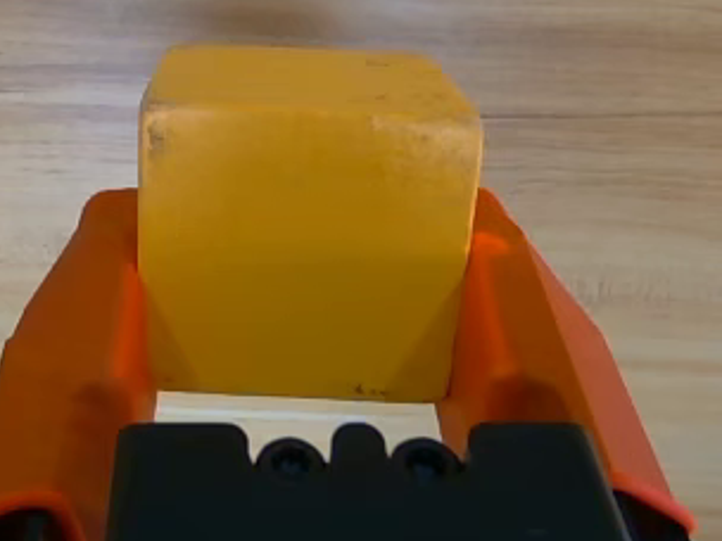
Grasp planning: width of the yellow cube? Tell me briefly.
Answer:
My estimate is 4.3 cm.
